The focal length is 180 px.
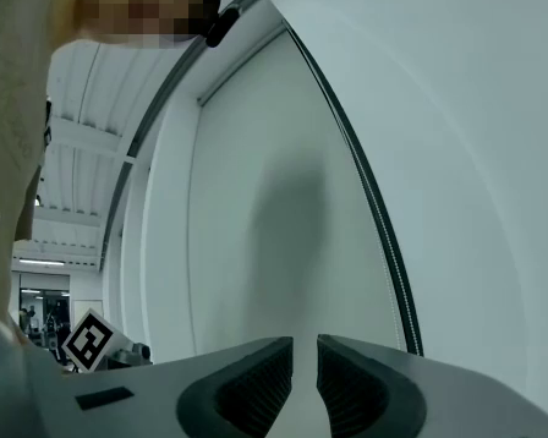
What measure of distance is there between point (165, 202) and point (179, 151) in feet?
1.088

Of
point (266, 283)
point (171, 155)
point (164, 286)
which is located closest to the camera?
point (266, 283)

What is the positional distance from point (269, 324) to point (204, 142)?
97.0 centimetres

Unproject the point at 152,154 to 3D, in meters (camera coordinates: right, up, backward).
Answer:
(-1.140, 0.618, -1.607)

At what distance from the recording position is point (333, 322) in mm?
362

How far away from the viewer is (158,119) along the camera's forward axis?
1337 millimetres

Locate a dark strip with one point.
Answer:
(381, 218)

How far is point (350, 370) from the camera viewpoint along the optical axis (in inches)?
2.37

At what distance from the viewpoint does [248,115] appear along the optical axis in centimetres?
81.0

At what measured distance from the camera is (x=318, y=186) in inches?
19.37

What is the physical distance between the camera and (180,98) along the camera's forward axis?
1.110 metres

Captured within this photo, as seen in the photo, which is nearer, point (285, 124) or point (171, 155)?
point (285, 124)

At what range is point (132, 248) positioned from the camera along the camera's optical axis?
1.366 metres

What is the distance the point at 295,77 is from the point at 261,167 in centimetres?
41.2

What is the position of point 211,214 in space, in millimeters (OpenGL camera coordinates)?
(-264, 21, -775)

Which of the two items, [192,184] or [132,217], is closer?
[192,184]

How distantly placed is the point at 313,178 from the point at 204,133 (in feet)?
2.718

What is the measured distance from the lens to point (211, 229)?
29.50 inches
